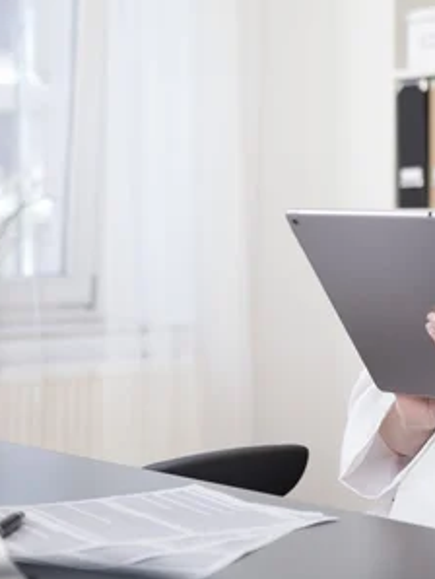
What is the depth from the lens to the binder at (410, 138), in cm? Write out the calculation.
Opposite edges: (412, 83), (412, 208)
Physical size parallel to the image plane ≈ 32.4 cm
Apparent size = 208 - 83 = 125 px
Focal length ≈ 1320 px
Distance = focal length · physical size / apparent size = 1320 · 32.4 / 125 = 342.1 cm
